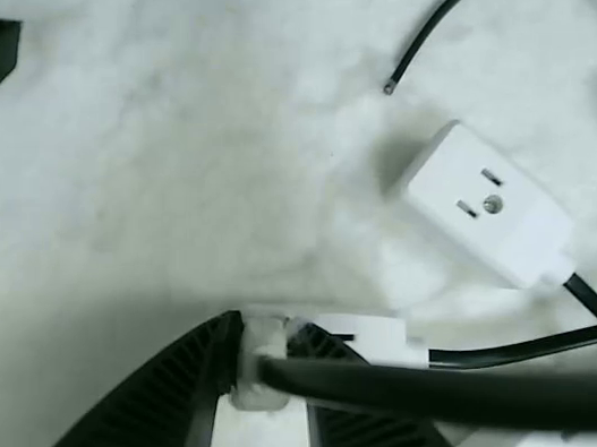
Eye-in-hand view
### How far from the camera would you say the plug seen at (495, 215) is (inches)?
About 6.1 in.

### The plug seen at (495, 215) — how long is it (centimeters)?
Roughly 5.9 cm at its longest.

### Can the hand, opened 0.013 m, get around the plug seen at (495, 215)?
No

